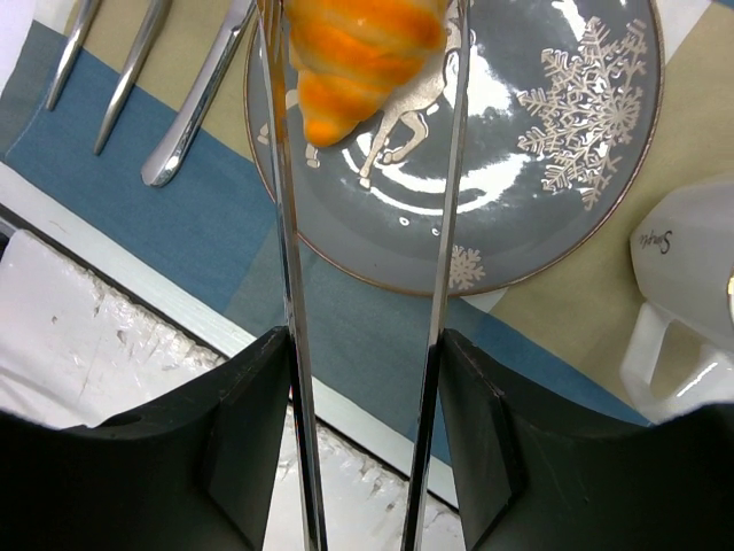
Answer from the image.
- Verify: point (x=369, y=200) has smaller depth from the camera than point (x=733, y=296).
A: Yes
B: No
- B
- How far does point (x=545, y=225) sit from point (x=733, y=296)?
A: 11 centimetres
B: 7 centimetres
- A
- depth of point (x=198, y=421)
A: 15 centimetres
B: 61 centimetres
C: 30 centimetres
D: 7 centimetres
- D
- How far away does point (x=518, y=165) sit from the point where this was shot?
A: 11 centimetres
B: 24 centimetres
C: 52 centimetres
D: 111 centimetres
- B
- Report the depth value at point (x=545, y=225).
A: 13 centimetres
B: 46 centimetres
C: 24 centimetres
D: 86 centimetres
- C
